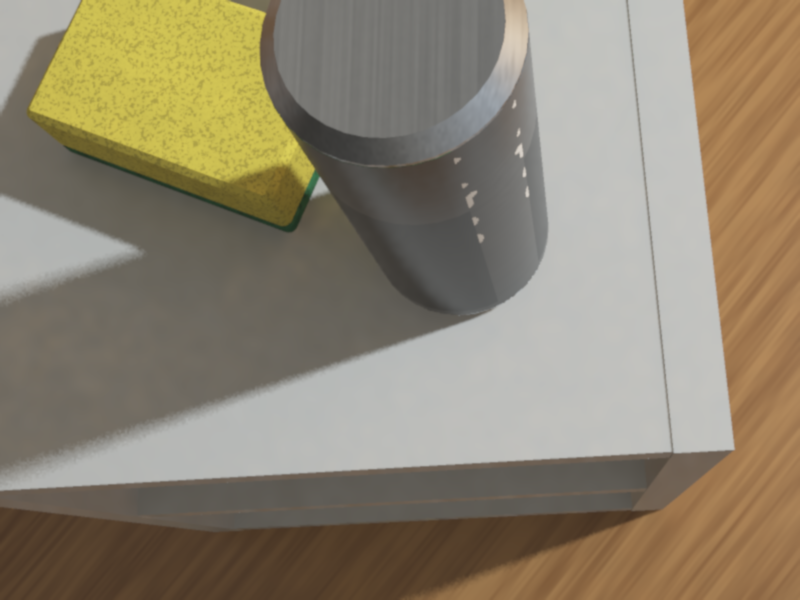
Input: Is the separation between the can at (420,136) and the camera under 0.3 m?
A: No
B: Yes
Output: B
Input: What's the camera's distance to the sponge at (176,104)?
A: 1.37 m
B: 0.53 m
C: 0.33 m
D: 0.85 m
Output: C
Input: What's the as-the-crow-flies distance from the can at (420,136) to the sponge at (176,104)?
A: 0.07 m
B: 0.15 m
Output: B
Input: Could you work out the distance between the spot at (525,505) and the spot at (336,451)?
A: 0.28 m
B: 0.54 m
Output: A
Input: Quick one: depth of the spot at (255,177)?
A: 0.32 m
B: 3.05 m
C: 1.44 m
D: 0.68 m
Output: A
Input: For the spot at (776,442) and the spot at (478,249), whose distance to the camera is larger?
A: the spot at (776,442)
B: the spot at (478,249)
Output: A
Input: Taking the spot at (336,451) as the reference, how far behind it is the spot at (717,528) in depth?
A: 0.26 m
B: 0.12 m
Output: A
